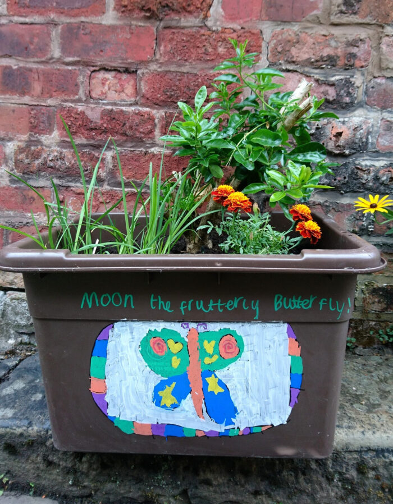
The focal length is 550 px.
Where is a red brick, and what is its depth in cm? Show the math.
Pixel: (204, 44)
Edges: (159, 46), (261, 41)
Size in pixels = √((261 − 159)² + (46 − 41)²) = 102 px
Physical size ≈ 22.6 cm
Distance from the camera = focal length × physical size / size in pixels = 550 × 22.6 / 102 = 121.9 cm
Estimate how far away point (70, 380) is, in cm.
95.5
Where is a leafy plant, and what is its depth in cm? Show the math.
Pixel: (252, 133)
Edges: (197, 92), (327, 187)
Size in pixels = √((327 − 197)² + (187 − 92)²) = 161 px
Physical size ≈ 30.5 cm
Distance from the camera = focal length × physical size / size in pixels = 550 × 30.5 / 161 = 104.2 cm
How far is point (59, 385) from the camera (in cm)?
95.9
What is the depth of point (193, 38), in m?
1.223
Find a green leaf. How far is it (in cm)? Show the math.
Pixel: (309, 152)
Edges: (288, 154), (325, 151)
Size in pixels = √((325 − 288)² + (154 − 151)²) = 37 px
Physical size ≈ 7.2 cm
Distance from the camera = focal length × physical size / size in pixels = 550 × 7.2 / 37 = 107.0 cm
